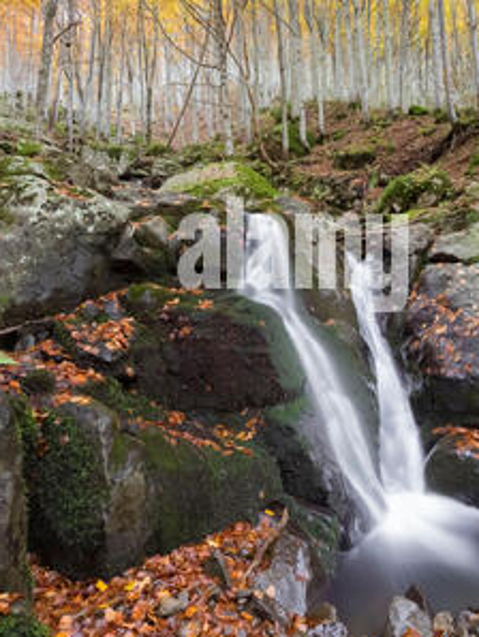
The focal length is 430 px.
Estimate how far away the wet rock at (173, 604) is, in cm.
276.2
